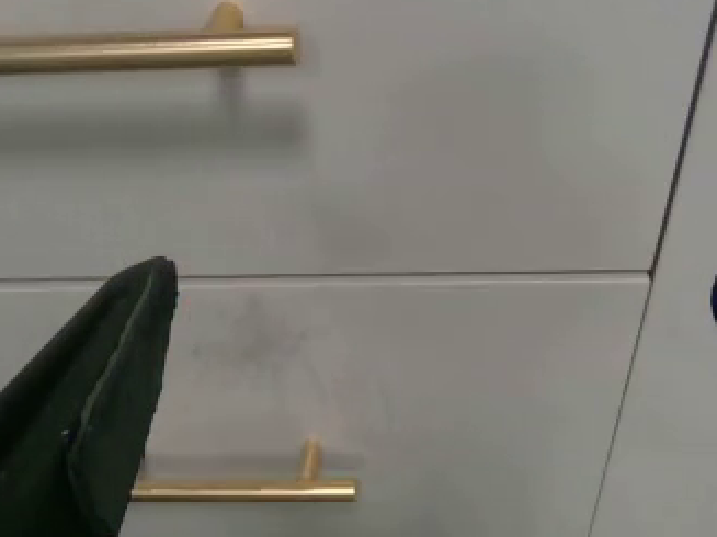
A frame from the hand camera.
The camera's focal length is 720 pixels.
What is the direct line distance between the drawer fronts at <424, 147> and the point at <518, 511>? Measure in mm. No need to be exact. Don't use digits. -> Two hundred fifty-nine millimetres.
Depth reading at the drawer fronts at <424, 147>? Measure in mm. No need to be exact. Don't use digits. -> Two hundred fifty-eight millimetres.
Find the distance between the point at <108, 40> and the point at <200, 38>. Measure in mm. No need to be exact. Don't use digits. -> Twenty-seven millimetres.
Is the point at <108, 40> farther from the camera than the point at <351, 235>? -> No.
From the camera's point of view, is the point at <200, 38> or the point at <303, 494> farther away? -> The point at <303, 494>.
